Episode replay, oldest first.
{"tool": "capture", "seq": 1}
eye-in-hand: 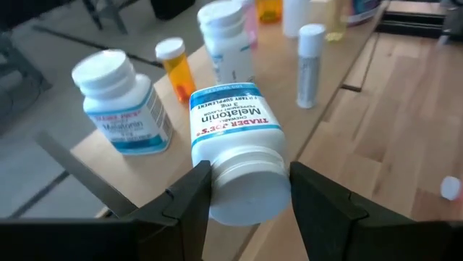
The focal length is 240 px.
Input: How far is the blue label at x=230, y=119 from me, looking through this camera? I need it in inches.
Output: I'd estimate 4.6 inches.
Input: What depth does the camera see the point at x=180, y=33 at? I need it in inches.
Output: Around 102.3 inches.
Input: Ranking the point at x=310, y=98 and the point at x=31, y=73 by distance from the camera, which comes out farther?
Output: I'd go with the point at x=31, y=73.
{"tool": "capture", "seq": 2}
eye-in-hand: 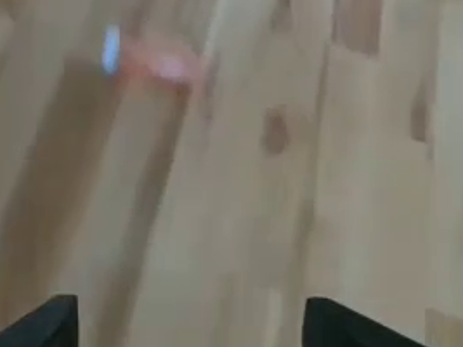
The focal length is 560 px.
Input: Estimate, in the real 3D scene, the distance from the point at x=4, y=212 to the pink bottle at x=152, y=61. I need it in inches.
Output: Roughly 5.9 inches.
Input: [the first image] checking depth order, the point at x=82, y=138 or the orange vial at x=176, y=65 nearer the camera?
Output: The closer one is the orange vial at x=176, y=65.
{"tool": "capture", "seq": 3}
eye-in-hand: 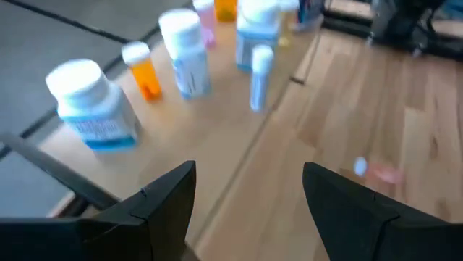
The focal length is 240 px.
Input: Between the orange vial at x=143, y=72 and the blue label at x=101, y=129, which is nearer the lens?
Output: The blue label, I think.
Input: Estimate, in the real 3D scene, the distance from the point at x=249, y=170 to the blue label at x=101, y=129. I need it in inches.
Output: Roughly 9.5 inches in a straight line.
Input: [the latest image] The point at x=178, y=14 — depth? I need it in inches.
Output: 9.2 inches, roughly.
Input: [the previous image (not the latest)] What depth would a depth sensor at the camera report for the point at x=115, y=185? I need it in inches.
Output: Depth: 13.7 inches.
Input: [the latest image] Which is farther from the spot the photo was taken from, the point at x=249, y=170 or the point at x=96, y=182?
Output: The point at x=249, y=170, it's more distant.
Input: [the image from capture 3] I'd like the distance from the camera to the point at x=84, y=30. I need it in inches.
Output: 81.5 inches from the camera.
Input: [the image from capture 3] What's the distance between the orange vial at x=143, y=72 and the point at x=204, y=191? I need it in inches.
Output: Somewhere around 5.5 inches.
